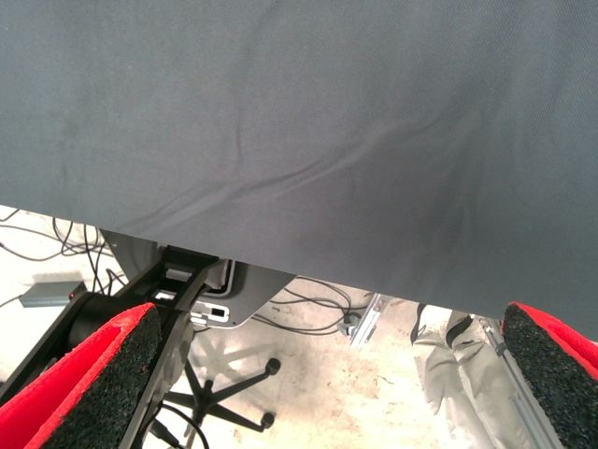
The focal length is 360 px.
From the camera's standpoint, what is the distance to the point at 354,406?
162.8cm

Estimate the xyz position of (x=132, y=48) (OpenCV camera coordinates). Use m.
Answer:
(-0.099, -0.107, 0.209)

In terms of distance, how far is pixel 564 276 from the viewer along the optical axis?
0.869 feet

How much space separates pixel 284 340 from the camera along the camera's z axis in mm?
1473

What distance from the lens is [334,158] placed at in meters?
0.234

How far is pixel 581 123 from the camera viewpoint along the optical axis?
21.6 cm

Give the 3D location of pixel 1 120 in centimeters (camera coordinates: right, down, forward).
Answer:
(-19.5, -7.2, 23.1)

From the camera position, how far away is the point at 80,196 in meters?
0.254

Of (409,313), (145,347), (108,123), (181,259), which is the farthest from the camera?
(409,313)

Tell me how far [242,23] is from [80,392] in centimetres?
20.0

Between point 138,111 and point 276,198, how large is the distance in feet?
0.338

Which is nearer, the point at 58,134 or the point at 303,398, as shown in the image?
the point at 58,134

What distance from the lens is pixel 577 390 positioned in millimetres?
70

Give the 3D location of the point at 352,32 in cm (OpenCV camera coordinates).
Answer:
(2.9, -11.1, 20.0)

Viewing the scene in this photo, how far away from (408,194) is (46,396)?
0.221m

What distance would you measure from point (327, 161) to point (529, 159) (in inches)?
5.07

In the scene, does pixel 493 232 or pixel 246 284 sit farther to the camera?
pixel 246 284

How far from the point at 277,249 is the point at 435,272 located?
0.392 feet

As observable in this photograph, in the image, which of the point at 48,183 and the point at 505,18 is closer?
the point at 505,18

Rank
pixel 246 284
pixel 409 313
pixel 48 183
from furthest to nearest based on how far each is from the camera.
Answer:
pixel 409 313 → pixel 246 284 → pixel 48 183

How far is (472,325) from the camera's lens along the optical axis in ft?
4.391

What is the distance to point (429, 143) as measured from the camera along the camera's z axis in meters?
0.226

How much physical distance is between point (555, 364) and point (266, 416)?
5.895 ft
